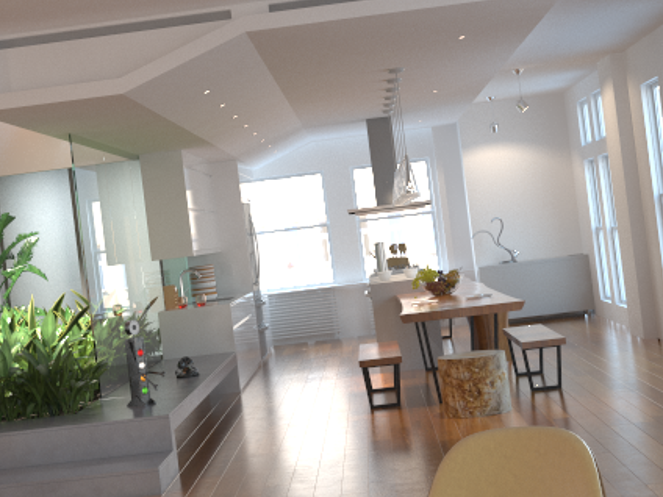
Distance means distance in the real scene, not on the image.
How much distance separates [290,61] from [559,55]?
417cm

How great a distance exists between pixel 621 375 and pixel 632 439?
2928mm

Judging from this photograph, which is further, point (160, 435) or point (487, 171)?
point (487, 171)

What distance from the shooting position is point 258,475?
8.00 metres

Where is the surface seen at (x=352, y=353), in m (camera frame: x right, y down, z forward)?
(0.23, 1.15, 15.24)

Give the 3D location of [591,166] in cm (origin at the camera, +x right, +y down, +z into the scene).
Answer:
(300, -95, 1618)

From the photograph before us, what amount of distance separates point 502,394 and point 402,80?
3.20 metres

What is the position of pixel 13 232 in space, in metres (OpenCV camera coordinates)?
(-3.10, -0.16, 13.36)

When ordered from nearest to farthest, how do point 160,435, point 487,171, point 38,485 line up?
point 38,485 → point 160,435 → point 487,171

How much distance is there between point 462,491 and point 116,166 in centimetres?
802

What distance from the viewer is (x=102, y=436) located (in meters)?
8.34

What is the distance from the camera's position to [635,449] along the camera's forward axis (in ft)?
24.6

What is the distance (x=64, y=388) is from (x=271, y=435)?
1.57m

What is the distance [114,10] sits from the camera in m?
7.60

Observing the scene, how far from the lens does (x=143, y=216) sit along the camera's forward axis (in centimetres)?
1254

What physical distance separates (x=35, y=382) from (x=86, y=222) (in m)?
1.45

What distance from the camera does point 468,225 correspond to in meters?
17.6

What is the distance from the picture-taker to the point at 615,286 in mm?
15249

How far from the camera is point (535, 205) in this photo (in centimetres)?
1711

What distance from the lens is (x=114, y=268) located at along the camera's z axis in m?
10.8

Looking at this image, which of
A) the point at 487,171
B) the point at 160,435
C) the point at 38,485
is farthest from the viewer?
the point at 487,171
